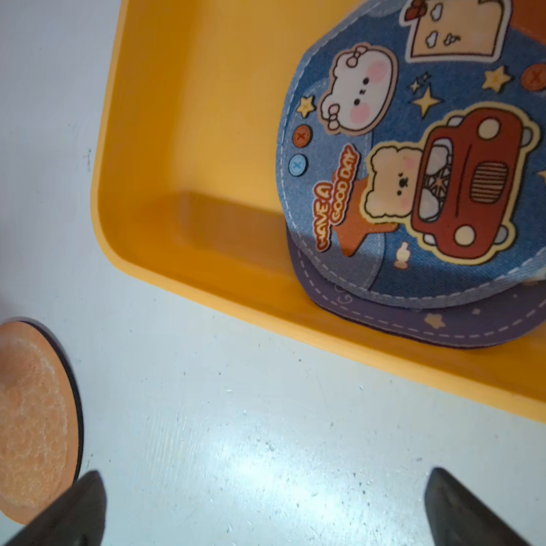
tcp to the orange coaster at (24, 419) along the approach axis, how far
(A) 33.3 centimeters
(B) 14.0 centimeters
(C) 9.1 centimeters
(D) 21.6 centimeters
D
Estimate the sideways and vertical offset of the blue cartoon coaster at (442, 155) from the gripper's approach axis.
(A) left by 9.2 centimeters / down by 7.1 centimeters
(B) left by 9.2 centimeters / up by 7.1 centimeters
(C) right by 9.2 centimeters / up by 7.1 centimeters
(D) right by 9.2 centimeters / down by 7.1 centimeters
C
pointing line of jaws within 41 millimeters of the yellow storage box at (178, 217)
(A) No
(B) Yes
A
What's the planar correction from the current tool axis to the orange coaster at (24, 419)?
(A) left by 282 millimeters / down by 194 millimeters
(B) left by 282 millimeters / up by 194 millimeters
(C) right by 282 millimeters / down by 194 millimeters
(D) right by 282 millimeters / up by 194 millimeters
A
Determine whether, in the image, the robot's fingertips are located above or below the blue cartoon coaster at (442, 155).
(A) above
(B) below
B
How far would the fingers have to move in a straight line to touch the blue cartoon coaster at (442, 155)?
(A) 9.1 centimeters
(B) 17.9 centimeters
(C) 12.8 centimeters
B
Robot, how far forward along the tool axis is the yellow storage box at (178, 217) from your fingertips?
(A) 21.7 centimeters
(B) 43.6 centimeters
A
